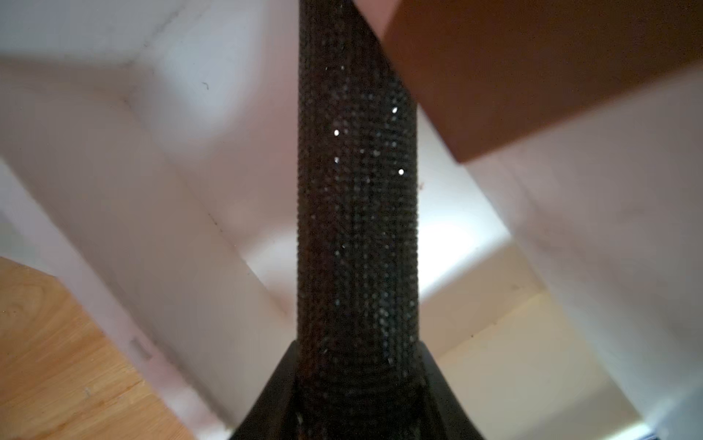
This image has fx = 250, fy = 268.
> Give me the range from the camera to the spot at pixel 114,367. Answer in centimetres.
25.6 centimetres.
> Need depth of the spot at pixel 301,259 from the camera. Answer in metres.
0.066 metres.
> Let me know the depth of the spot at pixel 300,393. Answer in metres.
0.063 metres.
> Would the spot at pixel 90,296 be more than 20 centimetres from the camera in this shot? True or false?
False.
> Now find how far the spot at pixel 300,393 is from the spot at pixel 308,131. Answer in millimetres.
65 millimetres.
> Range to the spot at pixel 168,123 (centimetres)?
13.6 centimetres.
